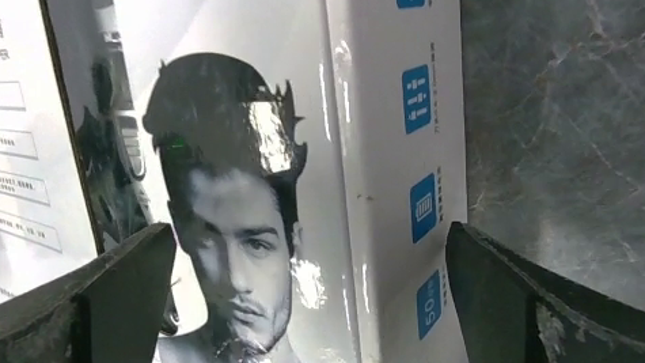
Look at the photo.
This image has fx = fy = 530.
the box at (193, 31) left-right relation to gripper - Left
fingertip plane to the box - 0.03 meters
